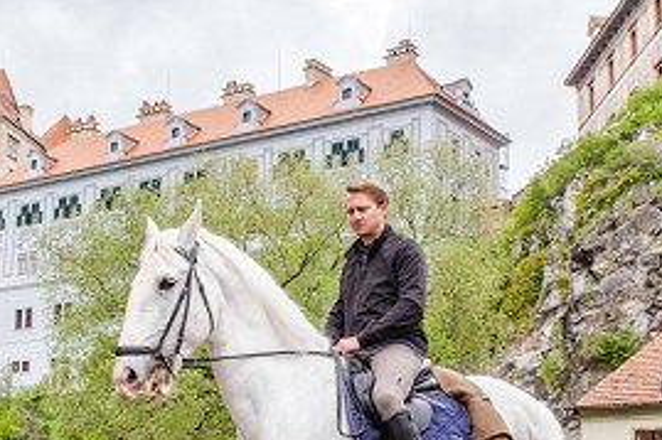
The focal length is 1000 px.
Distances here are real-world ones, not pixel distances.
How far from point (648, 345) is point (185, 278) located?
30647 millimetres

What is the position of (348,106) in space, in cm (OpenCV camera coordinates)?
(99, -635, 5833)

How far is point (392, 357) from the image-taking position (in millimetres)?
4978

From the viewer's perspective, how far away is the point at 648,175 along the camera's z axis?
3783 centimetres

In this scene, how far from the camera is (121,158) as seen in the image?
65699 mm

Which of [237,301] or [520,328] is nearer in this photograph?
[237,301]

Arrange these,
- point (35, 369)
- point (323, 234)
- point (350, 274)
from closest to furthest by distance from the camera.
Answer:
point (350, 274), point (323, 234), point (35, 369)

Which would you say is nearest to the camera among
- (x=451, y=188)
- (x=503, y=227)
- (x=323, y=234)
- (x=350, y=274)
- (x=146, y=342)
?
(x=146, y=342)

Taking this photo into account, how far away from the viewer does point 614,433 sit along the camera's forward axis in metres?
29.9

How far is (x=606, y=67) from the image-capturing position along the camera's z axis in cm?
5967

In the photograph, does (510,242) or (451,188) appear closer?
(451,188)

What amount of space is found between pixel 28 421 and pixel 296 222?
28392 millimetres

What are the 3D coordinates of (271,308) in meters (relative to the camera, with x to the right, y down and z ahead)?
(-0.29, 0.44, 4.86)

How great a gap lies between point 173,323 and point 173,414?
20655mm

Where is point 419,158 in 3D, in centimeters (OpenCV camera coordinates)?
(297, -200, 3395)

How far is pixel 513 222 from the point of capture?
42.5 metres

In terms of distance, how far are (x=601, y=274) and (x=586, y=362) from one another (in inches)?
140

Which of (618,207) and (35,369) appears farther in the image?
(35,369)

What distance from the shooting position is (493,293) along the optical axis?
30547 mm

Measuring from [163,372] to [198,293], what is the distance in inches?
17.3

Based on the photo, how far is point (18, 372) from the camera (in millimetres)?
64303

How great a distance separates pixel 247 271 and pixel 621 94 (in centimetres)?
5479

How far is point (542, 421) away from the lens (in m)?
5.95
